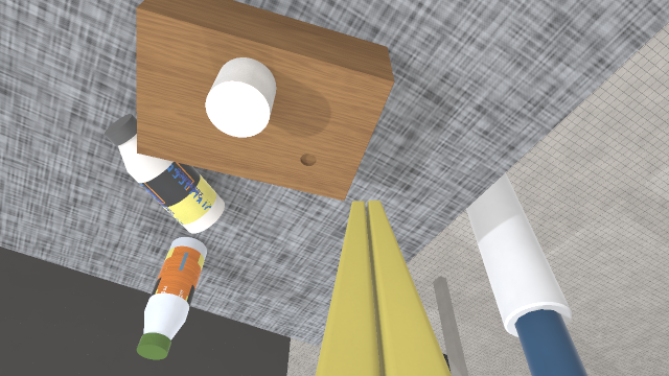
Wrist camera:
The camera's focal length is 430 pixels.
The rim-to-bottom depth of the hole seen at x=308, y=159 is 0.004 meters.
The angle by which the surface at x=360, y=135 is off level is 0 degrees.
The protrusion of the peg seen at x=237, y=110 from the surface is 0.037 meters.
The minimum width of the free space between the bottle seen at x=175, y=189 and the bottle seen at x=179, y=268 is 0.052 meters.
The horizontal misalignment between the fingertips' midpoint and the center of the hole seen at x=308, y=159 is 0.120 meters.
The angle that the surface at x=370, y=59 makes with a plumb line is 0 degrees.
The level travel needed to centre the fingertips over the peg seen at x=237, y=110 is 0.090 meters.
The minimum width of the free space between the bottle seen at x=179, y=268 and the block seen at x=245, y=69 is 0.168 meters.
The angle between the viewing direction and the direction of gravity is 40 degrees.
